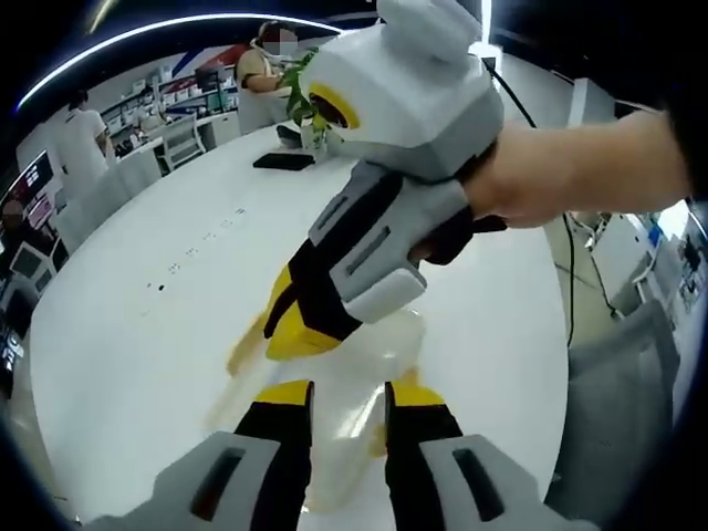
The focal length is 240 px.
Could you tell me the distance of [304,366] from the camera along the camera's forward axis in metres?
0.22

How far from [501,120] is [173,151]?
3.14 metres

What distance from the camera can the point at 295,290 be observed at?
0.417ft

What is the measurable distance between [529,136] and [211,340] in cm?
31.9

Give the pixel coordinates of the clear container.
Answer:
(365,387)

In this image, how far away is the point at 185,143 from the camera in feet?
6.48

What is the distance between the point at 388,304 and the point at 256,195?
45.4 cm

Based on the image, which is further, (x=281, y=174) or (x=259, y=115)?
(x=259, y=115)

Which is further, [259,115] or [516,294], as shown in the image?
[259,115]

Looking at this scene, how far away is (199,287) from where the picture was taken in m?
0.28

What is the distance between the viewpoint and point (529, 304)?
268 mm

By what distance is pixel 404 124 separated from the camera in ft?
0.20

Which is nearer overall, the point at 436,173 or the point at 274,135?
the point at 436,173

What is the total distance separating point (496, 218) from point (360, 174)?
8.5 cm

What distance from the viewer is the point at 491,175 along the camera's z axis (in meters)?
0.08

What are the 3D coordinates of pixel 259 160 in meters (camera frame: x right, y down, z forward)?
(-0.262, -0.323, 0.580)

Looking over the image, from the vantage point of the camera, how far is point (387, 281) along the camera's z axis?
0.286 feet

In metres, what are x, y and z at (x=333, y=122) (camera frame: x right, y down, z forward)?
(-0.008, -0.068, 0.089)
